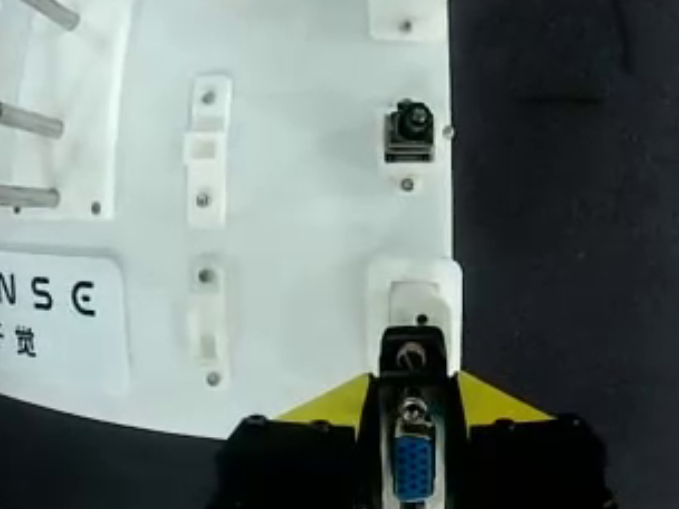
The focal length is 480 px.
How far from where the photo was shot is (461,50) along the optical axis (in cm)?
17.8

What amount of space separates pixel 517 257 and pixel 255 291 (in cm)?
10.5

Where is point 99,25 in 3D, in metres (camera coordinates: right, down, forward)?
(-0.115, -0.098, 0.177)

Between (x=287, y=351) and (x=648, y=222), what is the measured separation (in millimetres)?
165

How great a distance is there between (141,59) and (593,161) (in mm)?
201

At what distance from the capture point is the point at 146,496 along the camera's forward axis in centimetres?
20.4

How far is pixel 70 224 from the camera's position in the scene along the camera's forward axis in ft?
0.623

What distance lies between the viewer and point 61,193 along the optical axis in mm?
183

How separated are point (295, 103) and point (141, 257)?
0.295 feet

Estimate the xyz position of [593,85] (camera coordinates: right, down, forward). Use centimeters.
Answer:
(10.8, -7.3, 17.4)

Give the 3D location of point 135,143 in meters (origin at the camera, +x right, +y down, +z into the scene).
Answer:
(-0.089, -0.044, 0.184)

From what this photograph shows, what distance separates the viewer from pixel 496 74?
0.583ft

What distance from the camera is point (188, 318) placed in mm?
186

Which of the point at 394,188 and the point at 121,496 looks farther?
the point at 121,496

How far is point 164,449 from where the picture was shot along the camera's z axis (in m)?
0.199

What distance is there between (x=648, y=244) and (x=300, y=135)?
0.157 metres

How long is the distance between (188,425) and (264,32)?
0.168 metres

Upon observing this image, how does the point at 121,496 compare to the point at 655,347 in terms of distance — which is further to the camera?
the point at 121,496

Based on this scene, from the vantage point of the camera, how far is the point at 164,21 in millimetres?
180

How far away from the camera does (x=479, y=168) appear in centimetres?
18.1

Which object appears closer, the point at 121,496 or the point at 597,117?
the point at 597,117
